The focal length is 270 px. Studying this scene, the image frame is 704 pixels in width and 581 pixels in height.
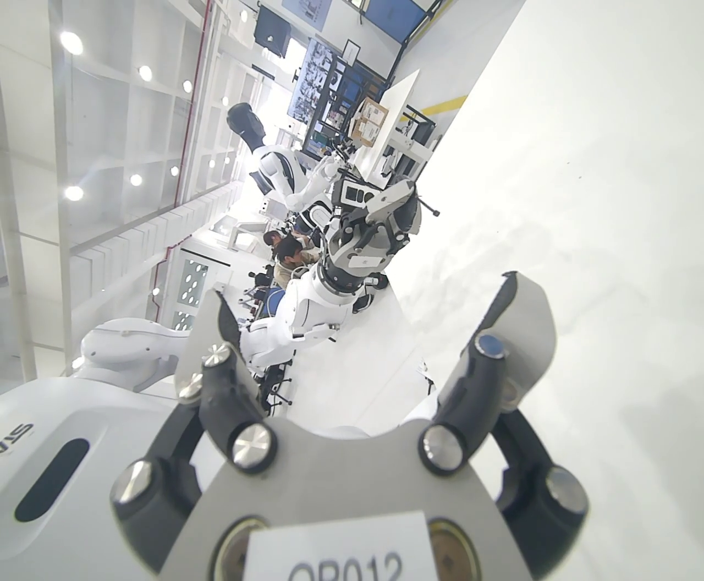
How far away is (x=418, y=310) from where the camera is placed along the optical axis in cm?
40.8

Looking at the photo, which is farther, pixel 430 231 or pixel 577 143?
pixel 430 231

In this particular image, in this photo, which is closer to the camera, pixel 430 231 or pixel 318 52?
pixel 430 231

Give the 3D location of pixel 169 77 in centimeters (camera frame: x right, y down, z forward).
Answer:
(-304.4, -326.3, 397.3)

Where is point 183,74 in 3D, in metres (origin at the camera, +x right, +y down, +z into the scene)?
(-2.984, -3.533, 4.225)

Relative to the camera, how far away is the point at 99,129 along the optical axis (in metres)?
3.304

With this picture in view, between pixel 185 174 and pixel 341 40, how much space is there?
3759mm

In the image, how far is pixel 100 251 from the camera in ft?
11.799

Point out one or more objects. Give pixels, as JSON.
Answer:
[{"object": "zip tie", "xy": [428, 207]}]

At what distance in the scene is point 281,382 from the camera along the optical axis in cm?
402.2

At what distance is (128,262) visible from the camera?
4.055 metres

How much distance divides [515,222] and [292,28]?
5.763 metres

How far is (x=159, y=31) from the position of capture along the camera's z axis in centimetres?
355.6

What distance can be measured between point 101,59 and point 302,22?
2.870 meters

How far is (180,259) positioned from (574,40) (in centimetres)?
611.8

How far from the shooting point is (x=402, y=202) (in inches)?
9.27

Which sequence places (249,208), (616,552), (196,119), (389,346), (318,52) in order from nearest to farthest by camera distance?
1. (616,552)
2. (389,346)
3. (318,52)
4. (196,119)
5. (249,208)

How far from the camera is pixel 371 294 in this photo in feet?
7.733
